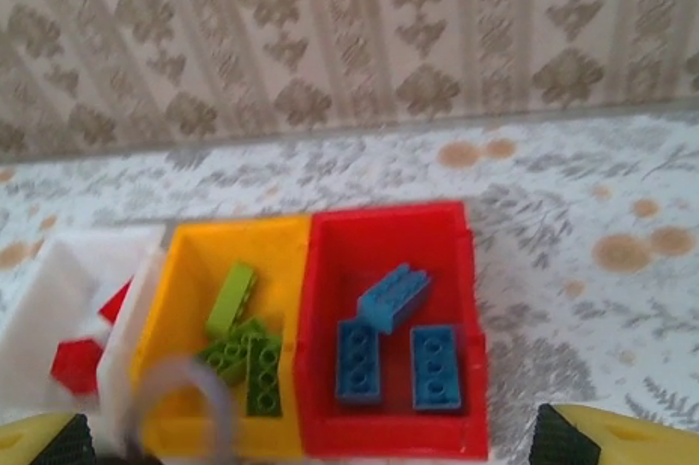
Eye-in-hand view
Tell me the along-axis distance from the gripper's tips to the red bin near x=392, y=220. 34.6 centimeters
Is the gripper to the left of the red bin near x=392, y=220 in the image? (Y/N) Y
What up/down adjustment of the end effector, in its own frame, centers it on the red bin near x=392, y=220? 13.0 centimeters down
